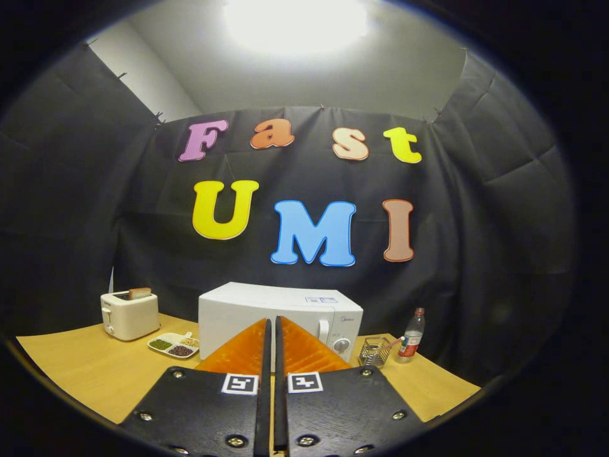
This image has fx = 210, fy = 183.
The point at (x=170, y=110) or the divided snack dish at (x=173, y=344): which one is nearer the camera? The divided snack dish at (x=173, y=344).
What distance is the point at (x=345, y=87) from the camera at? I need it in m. 1.568 meters.
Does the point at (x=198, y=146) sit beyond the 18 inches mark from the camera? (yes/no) Yes.
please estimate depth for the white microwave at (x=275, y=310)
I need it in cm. 43.2 centimeters.
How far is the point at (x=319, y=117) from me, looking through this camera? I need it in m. 0.999 meters.
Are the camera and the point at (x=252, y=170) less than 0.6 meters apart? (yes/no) No.
